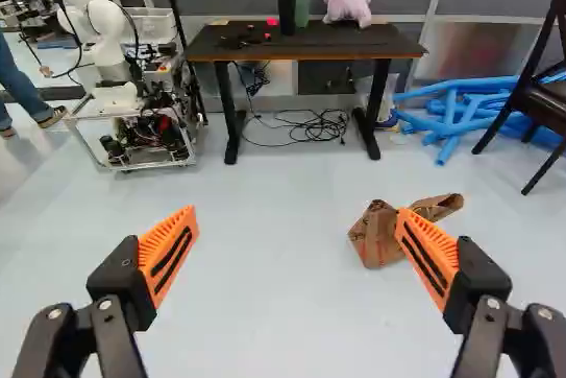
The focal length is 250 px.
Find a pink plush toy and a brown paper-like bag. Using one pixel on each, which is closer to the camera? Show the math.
Pink plush toy: at (344, 4), depth ≈ 132.7 cm
Brown paper-like bag: at (372, 233), depth ≈ 91.8 cm
Compare the depths: 91.8 < 132.7
Closer to the camera: brown paper-like bag
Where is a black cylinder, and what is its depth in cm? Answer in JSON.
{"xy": [286, 1], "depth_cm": 117.4}
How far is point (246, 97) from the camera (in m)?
1.86
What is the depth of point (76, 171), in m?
1.47
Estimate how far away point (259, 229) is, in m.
1.16
